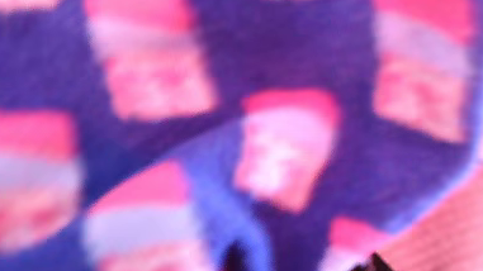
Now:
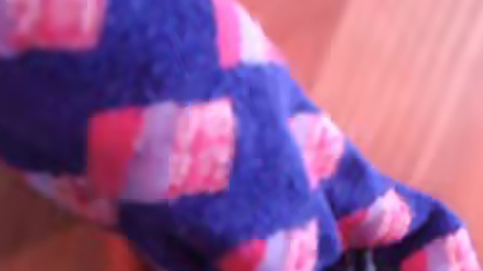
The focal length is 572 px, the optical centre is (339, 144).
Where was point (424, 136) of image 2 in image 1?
out of view
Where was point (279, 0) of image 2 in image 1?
out of view
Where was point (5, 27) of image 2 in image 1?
out of view
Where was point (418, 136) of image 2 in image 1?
out of view
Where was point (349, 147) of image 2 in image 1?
out of view
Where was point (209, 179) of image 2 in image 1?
out of view
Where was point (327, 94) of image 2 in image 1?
out of view
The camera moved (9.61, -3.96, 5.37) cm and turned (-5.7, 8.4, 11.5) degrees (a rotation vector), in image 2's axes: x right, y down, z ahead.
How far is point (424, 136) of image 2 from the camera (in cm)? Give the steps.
Match in image 1: out of view, so can't triangulate
Depth ≈ 14.3 cm
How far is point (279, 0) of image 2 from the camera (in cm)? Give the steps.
Match in image 1: out of view, so can't triangulate
Depth ≈ 12.3 cm
